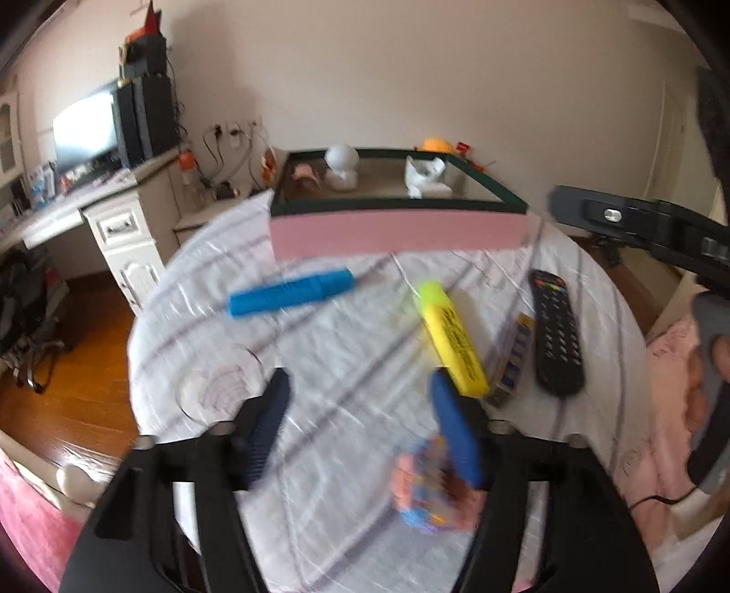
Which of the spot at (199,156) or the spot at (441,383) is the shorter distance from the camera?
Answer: the spot at (441,383)
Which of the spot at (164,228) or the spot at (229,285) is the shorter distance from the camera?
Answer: the spot at (229,285)
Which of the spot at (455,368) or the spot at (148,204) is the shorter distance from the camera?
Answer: the spot at (455,368)
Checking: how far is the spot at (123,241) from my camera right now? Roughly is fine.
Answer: around 759 mm
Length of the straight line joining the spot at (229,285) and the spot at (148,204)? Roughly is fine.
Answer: around 870 mm
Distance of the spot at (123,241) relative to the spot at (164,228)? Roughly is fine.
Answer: around 183 mm
